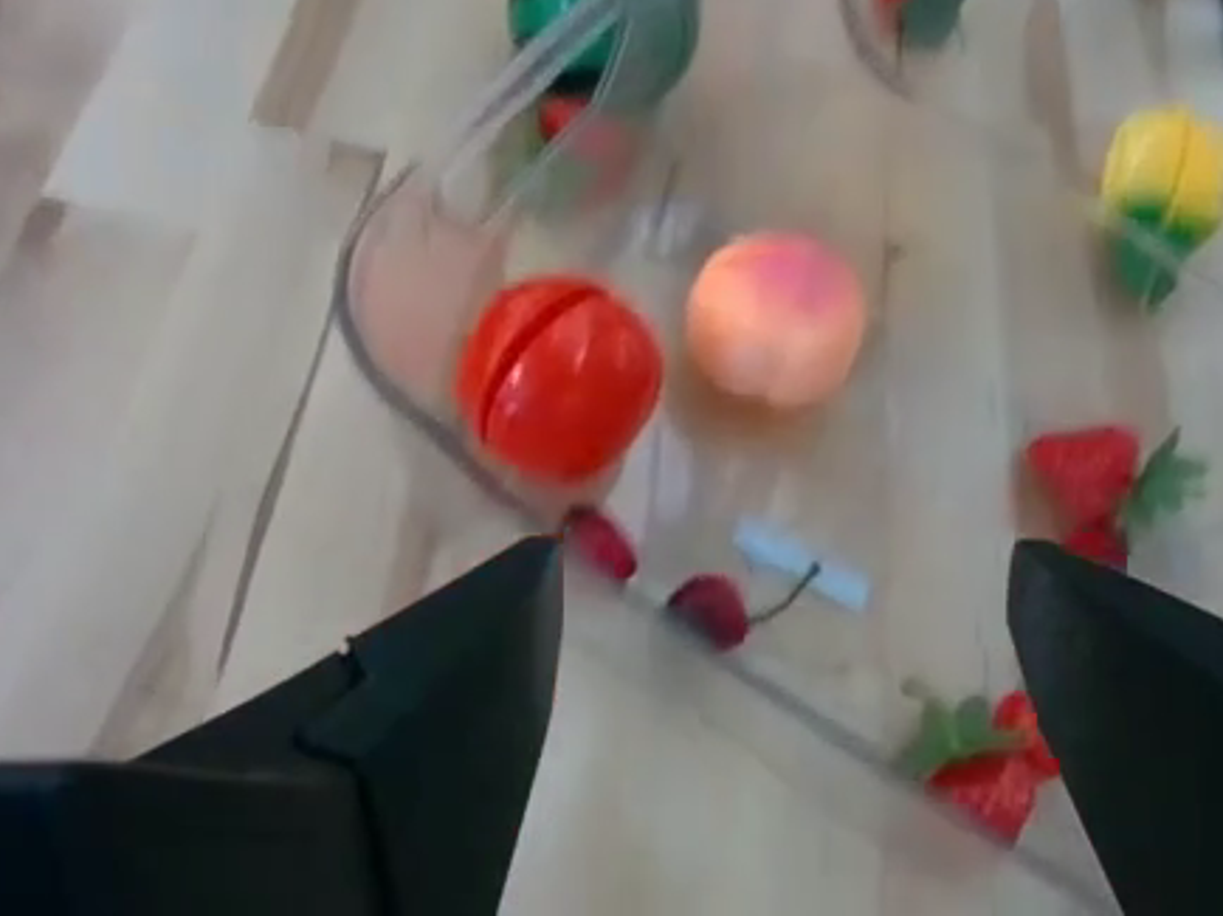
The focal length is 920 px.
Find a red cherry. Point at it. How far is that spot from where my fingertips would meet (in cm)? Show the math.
Where the fingertips would meet: pixel (791, 577), depth ≈ 11.0 cm
Red cherry: pixel (708, 607), depth ≈ 24.0 cm
Ahead = object depth - fingertip depth = 24.0 - 11.0 = 13.0 cm
Right of the fingertips ≈ -1.0 cm
Down from the fingertips ≈ 3.1 cm
Total distance = √(ahead² + right² + down²) = √(13.0² + (-1.0)² + 3.1²) = 13.4 cm
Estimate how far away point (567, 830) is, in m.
0.229
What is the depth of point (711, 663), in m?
0.257
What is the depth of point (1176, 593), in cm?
30.8
